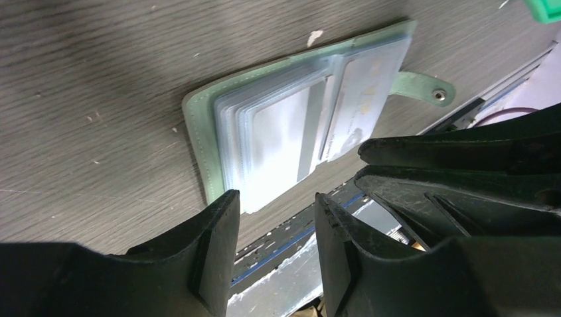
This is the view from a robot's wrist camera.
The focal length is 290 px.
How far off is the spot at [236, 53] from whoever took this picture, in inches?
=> 5 inches
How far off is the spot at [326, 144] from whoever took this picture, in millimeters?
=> 207 millimeters
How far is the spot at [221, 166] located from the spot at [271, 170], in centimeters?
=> 3 centimeters
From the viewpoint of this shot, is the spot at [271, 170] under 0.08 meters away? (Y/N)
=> N
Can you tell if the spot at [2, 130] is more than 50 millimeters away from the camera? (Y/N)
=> Y
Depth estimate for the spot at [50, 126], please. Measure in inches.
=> 4 inches
